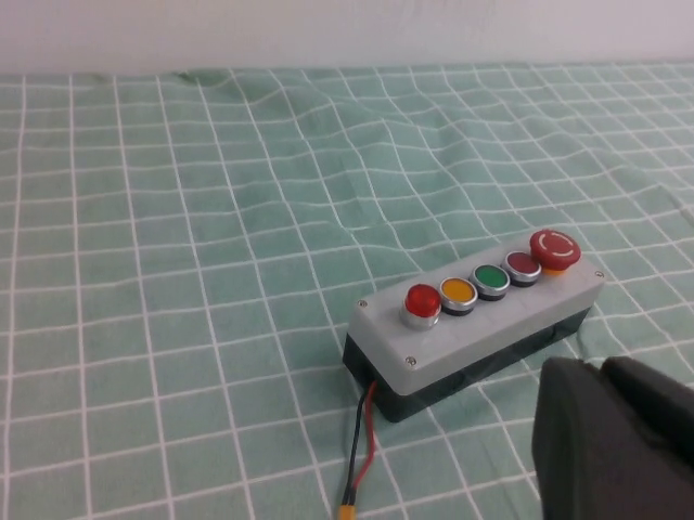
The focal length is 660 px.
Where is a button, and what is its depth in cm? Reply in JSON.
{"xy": [459, 293], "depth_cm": 47.2}
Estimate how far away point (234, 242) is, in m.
0.600
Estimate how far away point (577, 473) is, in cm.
8.3
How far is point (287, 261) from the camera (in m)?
0.588
